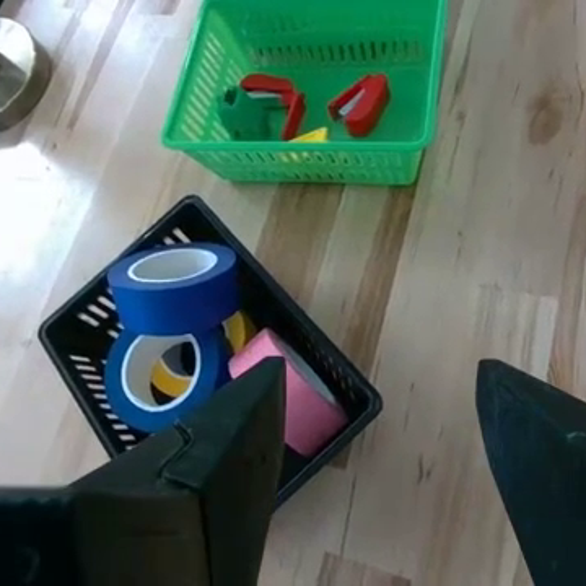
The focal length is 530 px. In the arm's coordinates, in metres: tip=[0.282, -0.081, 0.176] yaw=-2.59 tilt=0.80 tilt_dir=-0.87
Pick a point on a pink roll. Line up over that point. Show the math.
Pink roll: pixel (314, 415)
Spot straight below the gripper: (405, 480)
Gap right in the image ~ -0.038 m
Gap up in the image ~ 0.022 m
Image right, in the arm's axes = (cos(yaw), sin(yaw)) = (cos(-2.59), sin(-2.59)) = (-0.852, -0.524)
Image up, in the arm's axes = (-sin(yaw), cos(yaw)) = (0.524, -0.852)
Move = gap right * image right + gap up * image up = -0.038 * (-0.852, -0.524) + 0.022 * (0.524, -0.852) = (0.044, 0.001) m
Target = tip + move = (0.282, -0.081) + (0.044, 0.001) = (0.326, -0.080) m
Distance to move = sqrt(0.044**2 + 0.001**2) = 0.044 m
Lined up already (within 0.02 m)? 0.044 >= 0.02, so no
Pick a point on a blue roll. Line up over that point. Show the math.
Blue roll: pixel (173, 282)
Spot straight below the gripper: (405, 480)
Gap right in the image ~ -0.104 m
Gap up in the image ~ 0.084 m
Image right, in the arm's axes = (cos(yaw), sin(yaw)) = (cos(-2.59), sin(-2.59)) = (-0.852, -0.524)
Image up, in the arm's axes = (-sin(yaw), cos(yaw)) = (0.524, -0.852)
Move = gap right * image right + gap up * image up = -0.104 * (-0.852, -0.524) + 0.084 * (0.524, -0.852) = (0.133, -0.017) m
Target = tip + move = (0.282, -0.081) + (0.133, -0.017) = (0.415, -0.098) m
Distance to move = sqrt(0.133**2 + (-0.017)**2) = 0.134 m
Lined up already (within 0.02 m)? 0.134 >= 0.02, so no
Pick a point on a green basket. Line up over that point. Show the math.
Green basket: pixel (318, 41)
Spot straight below the gripper: (405, 480)
Gap right in the image ~ -0.041 m
Gap up in the image ~ 0.274 m
Image right, in the arm's axes = (cos(yaw), sin(yaw)) = (cos(-2.59), sin(-2.59)) = (-0.852, -0.524)
Image up, in the arm's axes = (-sin(yaw), cos(yaw)) = (0.524, -0.852)
Move = gap right * image right + gap up * image up = -0.041 * (-0.852, -0.524) + 0.274 * (0.524, -0.852) = (0.179, -0.212) m
Target = tip + move = (0.282, -0.081) + (0.179, -0.212) = (0.461, -0.293) m
Distance to move = sqrt(0.179**2 + (-0.212)**2) = 0.277 m
Lined up already (within 0.02 m)? 0.277 >= 0.02, so no
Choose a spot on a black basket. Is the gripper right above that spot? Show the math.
Black basket: pixel (83, 326)
Spot straight below the gripper: (405, 480)
Gap right in the image ~ -0.172 m
Gap up in the image ~ 0.079 m
Image right, in the arm's axes = (cos(yaw), sin(yaw)) = (cos(-2.59), sin(-2.59)) = (-0.852, -0.524)
Image up, in the arm's axes = (-sin(yaw), cos(yaw)) = (0.524, -0.852)
Move = gap right * image right + gap up * image up = -0.172 * (-0.852, -0.524) + 0.079 * (0.524, -0.852) = (0.188, 0.023) m
Target = tip + move = (0.282, -0.081) + (0.188, 0.023) = (0.470, -0.058) m
Distance to move = sqrt(0.188**2 + 0.023**2) = 0.189 m
Lined up (within 0.02 m)? 0.189 >= 0.02, so no
